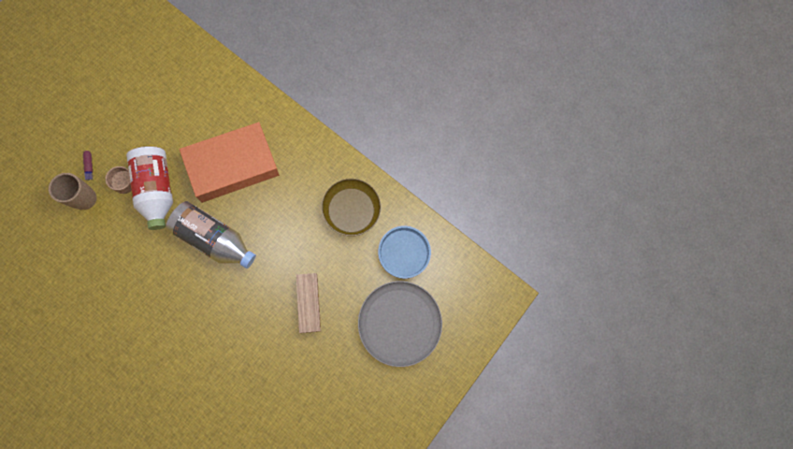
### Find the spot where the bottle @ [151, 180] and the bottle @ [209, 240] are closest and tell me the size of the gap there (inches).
0.3

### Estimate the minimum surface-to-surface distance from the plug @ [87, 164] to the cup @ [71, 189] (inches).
0.4

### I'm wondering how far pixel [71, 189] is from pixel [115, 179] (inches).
3.0

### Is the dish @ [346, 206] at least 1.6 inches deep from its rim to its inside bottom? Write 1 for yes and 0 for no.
0

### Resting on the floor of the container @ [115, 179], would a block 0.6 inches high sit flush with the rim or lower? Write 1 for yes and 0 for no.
1

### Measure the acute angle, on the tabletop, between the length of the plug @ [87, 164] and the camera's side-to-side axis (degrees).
79

